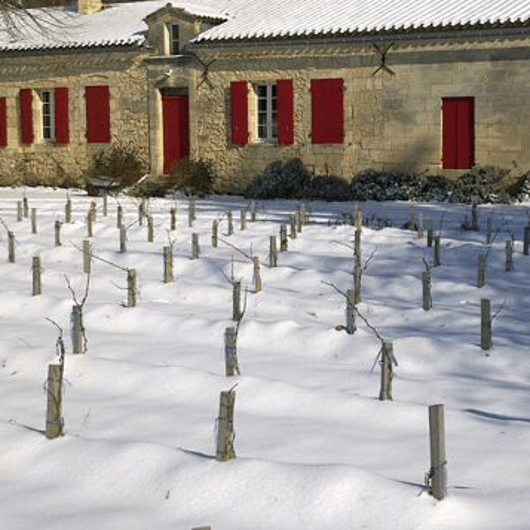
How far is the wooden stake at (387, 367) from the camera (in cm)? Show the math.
Edge pixels: (387, 342), (385, 400)
Actual size ≈ 35.3 cm
Apparent size = √((387 - 385)² + (400 - 342)²) = 58 px
Focal length ≈ 940 px
Depth = focal length · actual size / apparent size = 940 · 35.3 / 58 = 572.1 cm
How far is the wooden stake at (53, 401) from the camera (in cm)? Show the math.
Edge pixels: (56, 363), (54, 438)
Actual size ≈ 39.2 cm
Apparent size = √((56 - 54)² + (438 - 363)²) = 75 px
Depth = focal length · actual size / apparent size = 940 · 39.2 / 75 = 491.3 cm
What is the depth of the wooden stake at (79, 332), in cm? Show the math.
Edge pixels: (76, 304), (79, 354)
Actual size ≈ 35.5 cm
Apparent size = √((79 - 76)² + (354 - 304)²) = 50 px
Depth = focal length · actual size / apparent size = 940 · 35.5 / 50 = 667.4 cm
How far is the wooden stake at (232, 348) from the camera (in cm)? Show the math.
Edge pixels: (229, 326), (233, 376)
Actual size ≈ 32.6 cm
Apparent size = √((233 - 229)² + (376 - 326)²) = 50 px
Depth = focal length · actual size / apparent size = 940 · 32.6 / 50 = 612.9 cm
